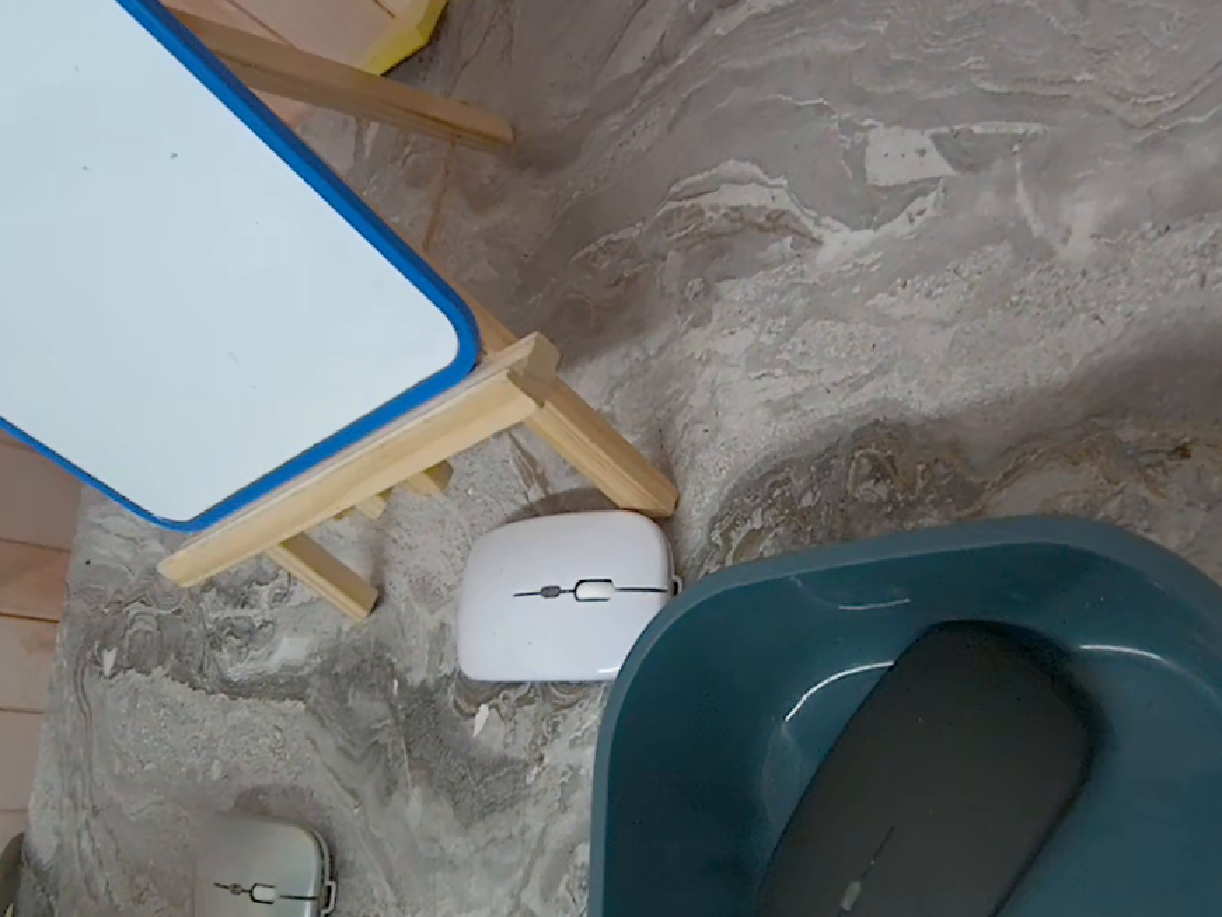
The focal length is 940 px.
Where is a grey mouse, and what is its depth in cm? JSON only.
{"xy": [949, 777], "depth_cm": 24.1}
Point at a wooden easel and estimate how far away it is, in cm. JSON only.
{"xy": [519, 391], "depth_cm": 27.8}
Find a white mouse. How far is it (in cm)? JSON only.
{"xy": [266, 893], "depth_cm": 42.8}
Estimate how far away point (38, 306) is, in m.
0.310
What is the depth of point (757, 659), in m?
0.262
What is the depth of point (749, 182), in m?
0.358
